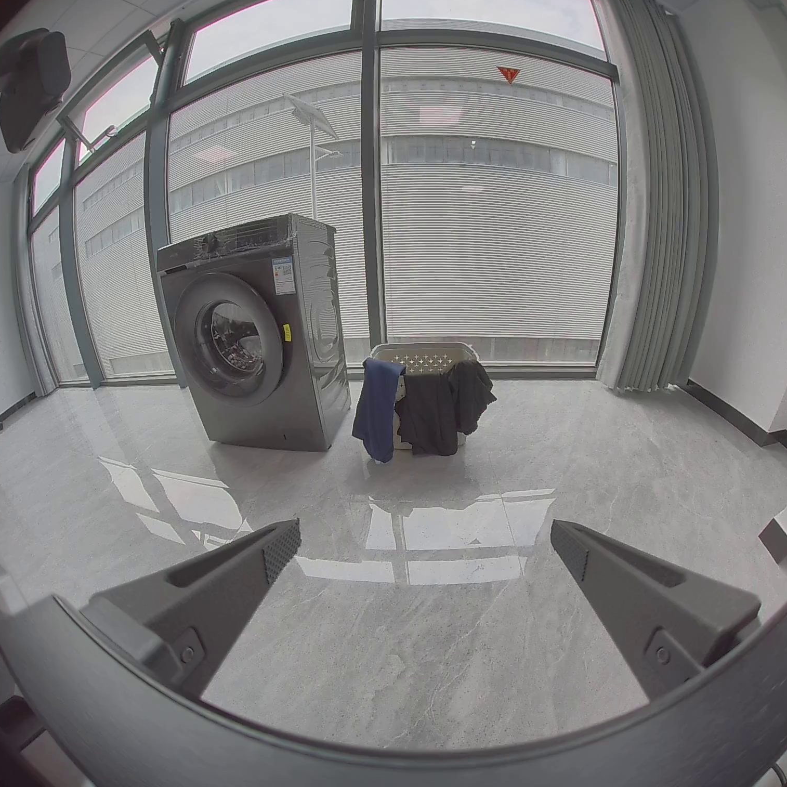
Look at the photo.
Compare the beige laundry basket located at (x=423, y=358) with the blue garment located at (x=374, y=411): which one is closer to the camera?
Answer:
Should be the blue garment.
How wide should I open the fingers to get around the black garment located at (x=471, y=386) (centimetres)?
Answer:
My estimate is 12.7 centimetres.
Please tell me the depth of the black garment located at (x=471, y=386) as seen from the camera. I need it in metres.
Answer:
The camera is 0.864 metres from the black garment located at (x=471, y=386).
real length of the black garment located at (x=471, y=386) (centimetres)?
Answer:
around 20.6 centimetres
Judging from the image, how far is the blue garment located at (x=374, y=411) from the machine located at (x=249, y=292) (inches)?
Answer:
Around 21.4 inches, point to point.
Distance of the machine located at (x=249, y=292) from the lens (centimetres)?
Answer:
I'd say 72.1 centimetres.
